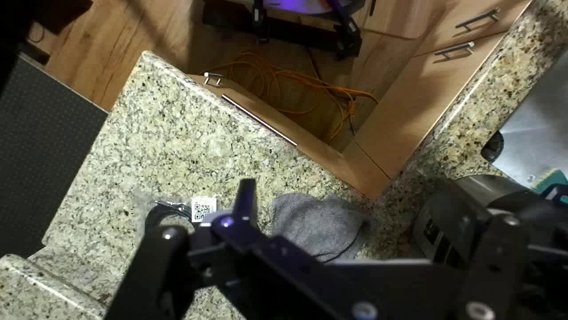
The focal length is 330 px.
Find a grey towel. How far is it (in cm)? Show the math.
Pixel: (322, 225)
Endpoints: (273, 225), (366, 230)
Size in pixels = √((366 - 273)² + (230 - 225)²) = 93 px
True size ≈ 19.5 cm
Depth = focal length · true size / size in pixels = 330 · 19.5 / 93 = 69.2 cm
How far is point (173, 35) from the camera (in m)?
1.477
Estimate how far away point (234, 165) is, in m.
0.672
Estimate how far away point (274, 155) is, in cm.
66.3
